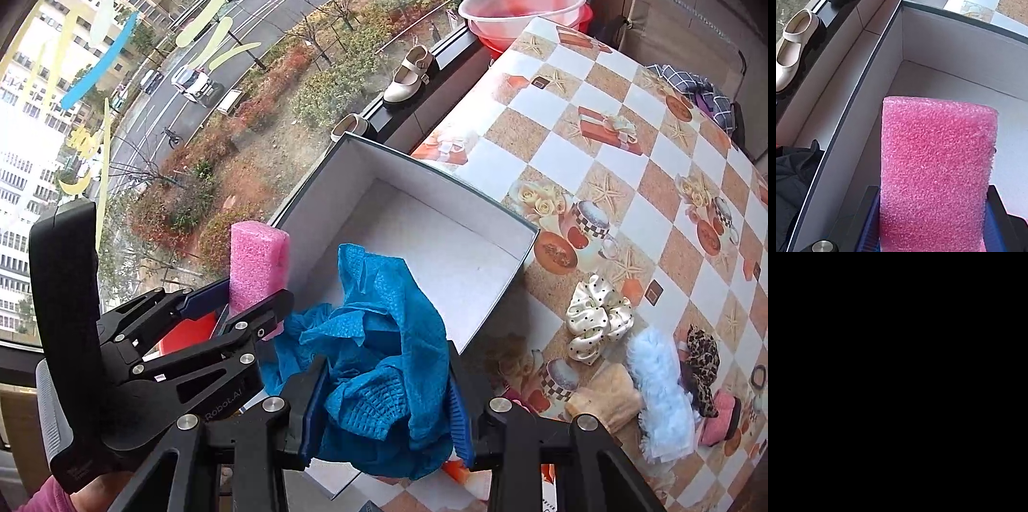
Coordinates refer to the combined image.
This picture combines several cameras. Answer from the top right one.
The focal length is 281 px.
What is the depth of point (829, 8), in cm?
77.5
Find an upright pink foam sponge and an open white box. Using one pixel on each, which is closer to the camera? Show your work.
Upright pink foam sponge: at (937, 177), depth ~ 10.5 cm
Open white box: at (983, 41), depth ~ 24.0 cm
Compare the depths: 10.5 < 24.0
Closer to the camera: upright pink foam sponge
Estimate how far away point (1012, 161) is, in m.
0.28
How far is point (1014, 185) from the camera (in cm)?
27.7
